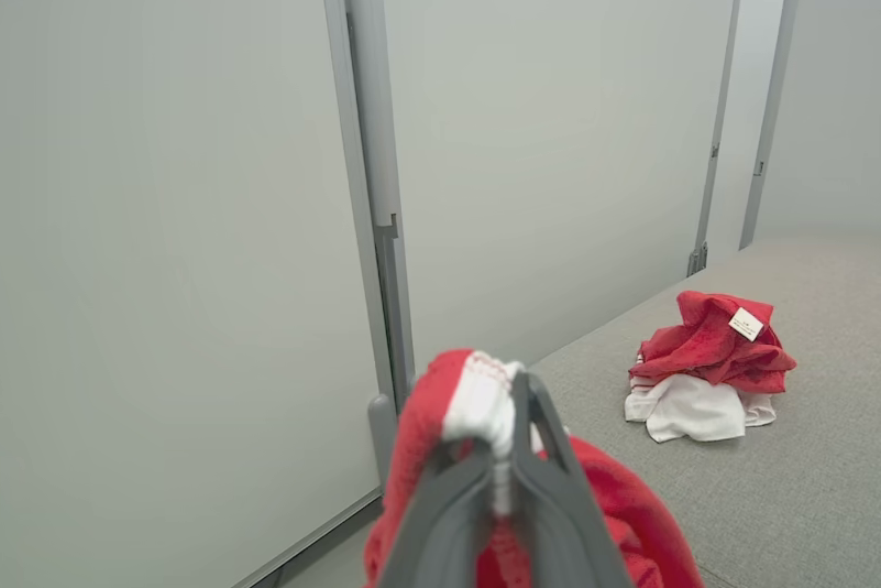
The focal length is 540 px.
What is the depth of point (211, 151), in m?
0.53
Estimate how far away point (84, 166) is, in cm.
45.6
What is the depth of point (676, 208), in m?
1.39
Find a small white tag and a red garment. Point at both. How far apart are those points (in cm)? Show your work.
Small white tag: at (742, 322), depth: about 47.0 cm
Red garment: at (698, 349), depth: about 49.5 cm
Gap across the image: about 3.9 cm
Depth gap = 49.5 - 47.0 = 2.5 cm
Total distance = sqrt(gap across the image^2 + depth gap^2) = sqrt(3.9^2 + 2.5^2) = 4.6 cm
